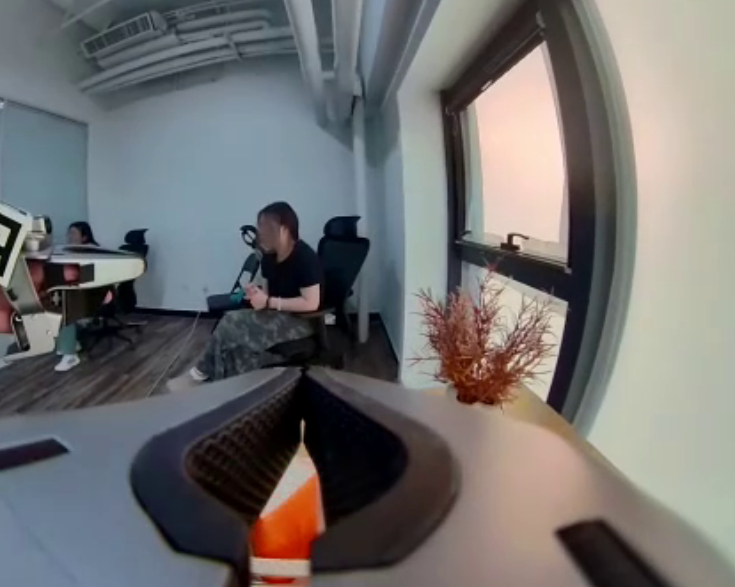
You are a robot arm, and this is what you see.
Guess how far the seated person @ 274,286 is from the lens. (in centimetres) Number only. 139.0
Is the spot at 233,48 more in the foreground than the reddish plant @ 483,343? no
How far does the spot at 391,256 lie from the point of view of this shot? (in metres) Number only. 2.074
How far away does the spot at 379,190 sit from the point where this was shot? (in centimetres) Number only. 222.1
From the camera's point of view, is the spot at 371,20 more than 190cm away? no
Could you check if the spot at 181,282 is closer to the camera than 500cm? yes
